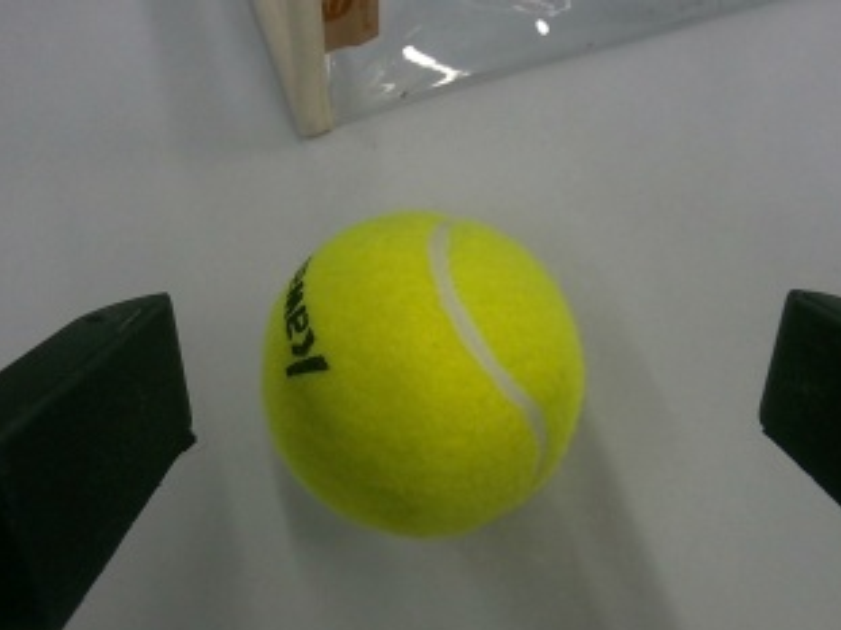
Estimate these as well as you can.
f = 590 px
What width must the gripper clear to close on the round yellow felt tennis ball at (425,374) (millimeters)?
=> about 60 millimeters
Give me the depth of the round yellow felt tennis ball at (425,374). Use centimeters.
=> about 9.5 centimeters
